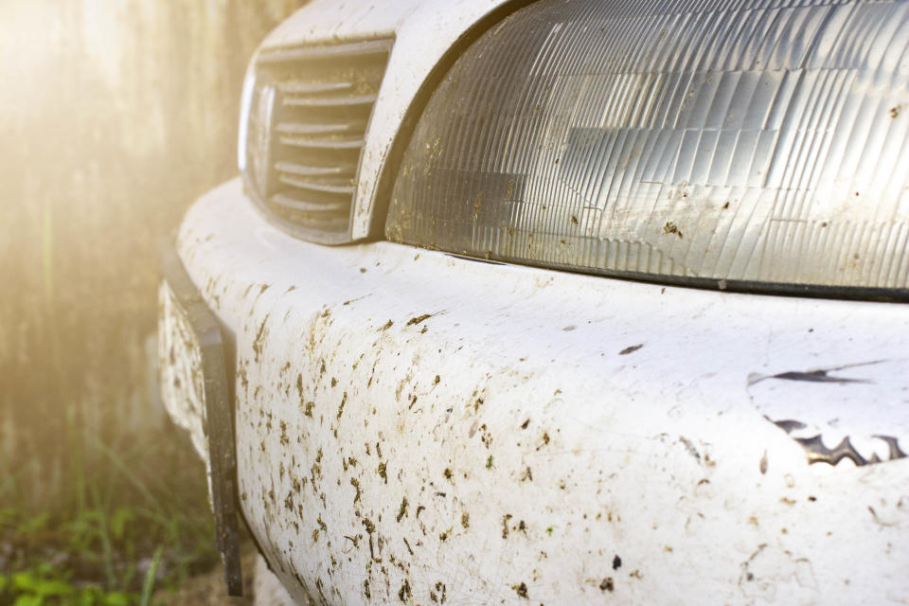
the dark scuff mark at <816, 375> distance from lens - 45.3 cm
